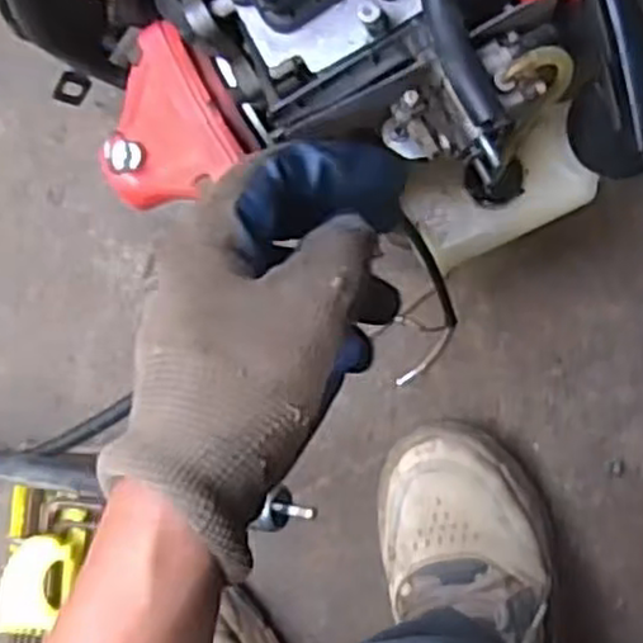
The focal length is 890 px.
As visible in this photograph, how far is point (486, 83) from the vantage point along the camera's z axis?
12.62 inches

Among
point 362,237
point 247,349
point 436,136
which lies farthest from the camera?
point 436,136

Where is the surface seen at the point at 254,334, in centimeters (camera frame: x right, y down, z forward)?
(-2.0, 0.4, 27.4)

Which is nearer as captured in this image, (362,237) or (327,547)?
(362,237)

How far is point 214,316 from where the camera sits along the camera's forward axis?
0.905 feet

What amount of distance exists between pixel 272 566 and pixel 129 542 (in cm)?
37.5

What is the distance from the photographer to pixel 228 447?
0.884 feet

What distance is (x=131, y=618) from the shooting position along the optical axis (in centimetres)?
26.2

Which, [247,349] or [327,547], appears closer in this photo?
[247,349]

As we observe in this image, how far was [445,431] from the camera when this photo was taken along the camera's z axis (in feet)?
1.820

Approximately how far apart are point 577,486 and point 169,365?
0.384 meters

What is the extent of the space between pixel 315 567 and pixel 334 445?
87mm

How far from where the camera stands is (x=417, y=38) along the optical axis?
0.329 meters

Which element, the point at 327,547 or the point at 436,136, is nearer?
the point at 436,136

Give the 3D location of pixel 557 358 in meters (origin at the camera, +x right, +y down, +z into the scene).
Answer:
(0.158, 0.025, 0.581)

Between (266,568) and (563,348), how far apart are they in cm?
25.8

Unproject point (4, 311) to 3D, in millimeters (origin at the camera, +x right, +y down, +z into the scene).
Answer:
(-221, -6, 650)

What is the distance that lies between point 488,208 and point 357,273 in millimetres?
168

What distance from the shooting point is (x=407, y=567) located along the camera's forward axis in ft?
1.753

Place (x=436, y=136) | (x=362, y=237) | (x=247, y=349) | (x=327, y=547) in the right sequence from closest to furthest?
(x=247, y=349) → (x=362, y=237) → (x=436, y=136) → (x=327, y=547)

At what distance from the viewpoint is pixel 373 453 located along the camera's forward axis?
0.606 m

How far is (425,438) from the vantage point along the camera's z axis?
557 millimetres

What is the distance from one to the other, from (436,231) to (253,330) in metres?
0.195
